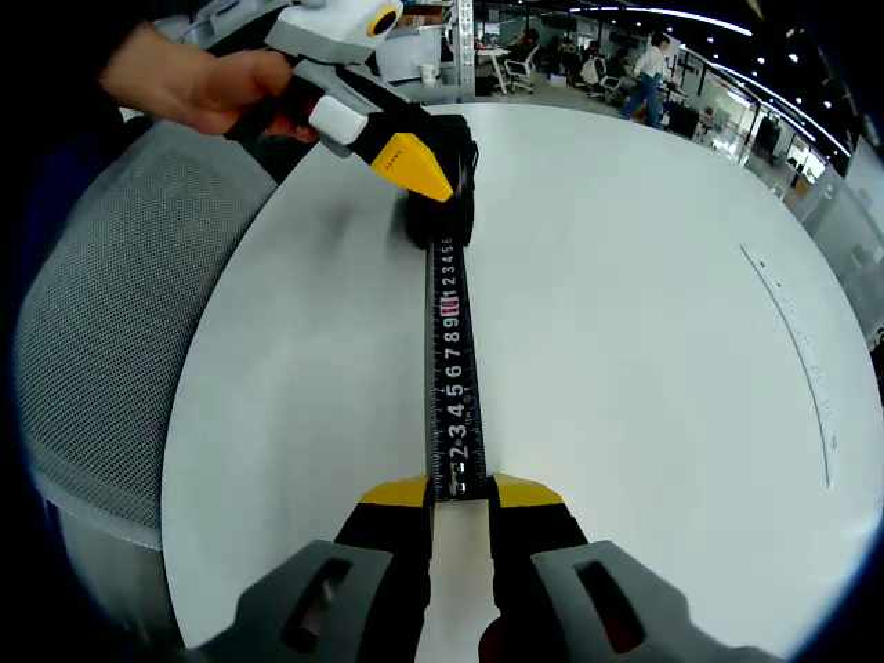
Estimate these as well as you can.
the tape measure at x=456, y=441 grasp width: 2.3 cm.
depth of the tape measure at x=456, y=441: 12.1 cm.
